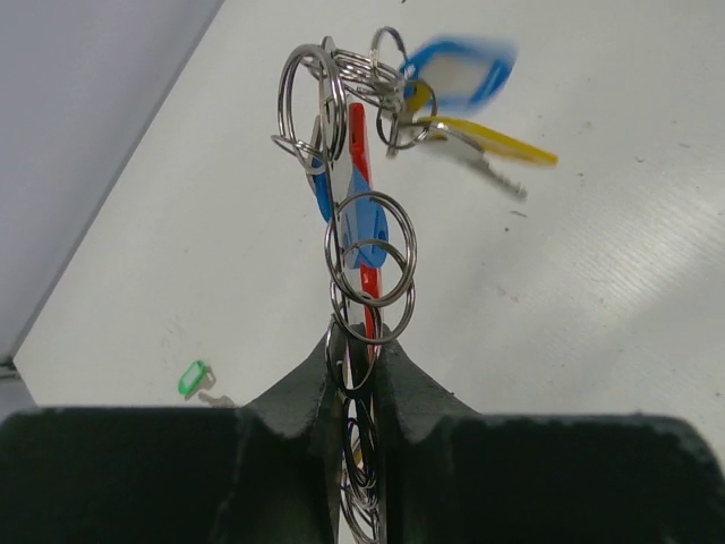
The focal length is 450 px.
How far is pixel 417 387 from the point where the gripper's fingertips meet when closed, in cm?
6.1

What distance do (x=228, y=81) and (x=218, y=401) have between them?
15.11 inches

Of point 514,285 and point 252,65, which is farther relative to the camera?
point 252,65

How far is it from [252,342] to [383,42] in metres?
0.346

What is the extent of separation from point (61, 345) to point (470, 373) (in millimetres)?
585

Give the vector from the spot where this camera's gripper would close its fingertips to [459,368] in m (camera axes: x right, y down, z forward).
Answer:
(0.084, 0.063, 0.239)

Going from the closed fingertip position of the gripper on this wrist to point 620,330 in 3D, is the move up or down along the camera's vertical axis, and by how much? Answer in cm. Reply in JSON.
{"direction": "down", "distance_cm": 2.3}

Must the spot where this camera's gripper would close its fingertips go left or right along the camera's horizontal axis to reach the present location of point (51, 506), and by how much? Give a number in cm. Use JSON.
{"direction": "left", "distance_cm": 2.1}

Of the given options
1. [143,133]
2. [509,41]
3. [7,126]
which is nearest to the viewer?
[509,41]

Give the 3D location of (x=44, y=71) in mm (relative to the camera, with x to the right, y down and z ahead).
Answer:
(-366, -235, 505)

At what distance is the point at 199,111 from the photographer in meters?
0.558

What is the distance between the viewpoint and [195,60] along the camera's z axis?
0.572 meters

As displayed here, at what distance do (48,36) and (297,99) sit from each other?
284 mm

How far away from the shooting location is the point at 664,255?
0.332 m

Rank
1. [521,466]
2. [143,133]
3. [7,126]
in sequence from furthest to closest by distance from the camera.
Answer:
[143,133]
[7,126]
[521,466]

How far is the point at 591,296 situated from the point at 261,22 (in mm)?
478

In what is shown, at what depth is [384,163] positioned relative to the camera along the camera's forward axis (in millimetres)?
439

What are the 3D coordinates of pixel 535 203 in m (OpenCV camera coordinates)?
(0.146, -0.062, 0.376)

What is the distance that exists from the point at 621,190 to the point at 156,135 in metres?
0.550

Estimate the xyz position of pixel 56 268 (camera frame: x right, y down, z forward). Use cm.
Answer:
(-45.9, -1.3, 65.8)

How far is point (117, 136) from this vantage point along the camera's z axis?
1.996 feet

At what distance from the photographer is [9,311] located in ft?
2.159

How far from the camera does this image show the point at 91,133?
58.2 centimetres

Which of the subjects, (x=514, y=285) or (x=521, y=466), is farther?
(x=514, y=285)

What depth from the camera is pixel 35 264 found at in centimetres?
64.3

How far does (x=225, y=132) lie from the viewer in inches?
21.09

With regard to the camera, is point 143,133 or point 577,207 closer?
point 577,207
